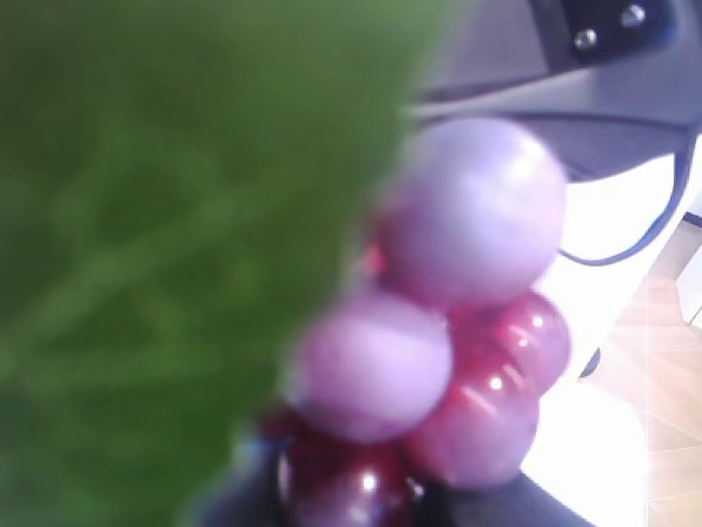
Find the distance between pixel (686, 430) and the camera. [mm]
~2193 mm.
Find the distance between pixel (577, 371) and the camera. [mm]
~1347 mm.
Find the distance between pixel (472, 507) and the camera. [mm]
~74 mm.
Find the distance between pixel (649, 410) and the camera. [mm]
~2230 mm.
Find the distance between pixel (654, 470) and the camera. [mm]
~1949 mm.
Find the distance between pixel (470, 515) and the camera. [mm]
~73 mm.
